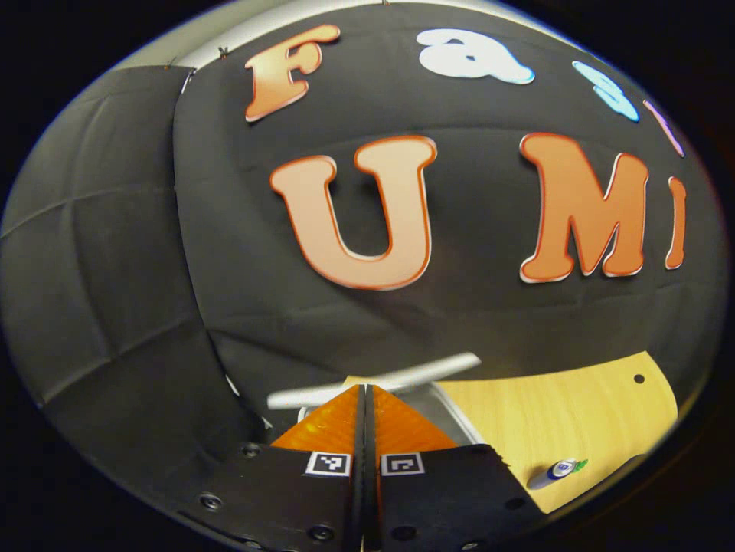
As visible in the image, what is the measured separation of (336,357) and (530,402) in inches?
24.70

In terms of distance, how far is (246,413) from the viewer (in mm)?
680

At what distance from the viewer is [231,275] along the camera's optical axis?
599mm

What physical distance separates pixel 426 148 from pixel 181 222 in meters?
0.673

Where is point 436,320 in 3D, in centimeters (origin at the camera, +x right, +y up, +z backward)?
(16.3, -11.9, -55.2)

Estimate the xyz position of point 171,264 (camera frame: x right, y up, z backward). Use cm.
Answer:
(-54.5, 4.1, -52.5)

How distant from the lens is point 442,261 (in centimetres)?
47.6

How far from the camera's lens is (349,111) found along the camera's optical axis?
0.414 metres

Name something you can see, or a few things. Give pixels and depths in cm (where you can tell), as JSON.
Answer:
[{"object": "garbage bin", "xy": [457, 418], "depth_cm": 31.0}, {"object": "tabletop", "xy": [560, 415]}, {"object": "pop can", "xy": [555, 472]}]

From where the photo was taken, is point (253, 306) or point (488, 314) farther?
point (253, 306)

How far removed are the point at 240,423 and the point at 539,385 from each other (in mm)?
1028

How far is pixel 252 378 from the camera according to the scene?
2.294 feet

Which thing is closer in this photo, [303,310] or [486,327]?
[486,327]

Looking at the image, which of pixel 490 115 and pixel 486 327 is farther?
pixel 486 327

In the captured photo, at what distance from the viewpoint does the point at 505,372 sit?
1.989 ft

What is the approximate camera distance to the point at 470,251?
1.474ft

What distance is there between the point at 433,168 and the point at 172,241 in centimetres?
69.4

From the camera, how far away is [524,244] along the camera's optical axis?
16.04 inches
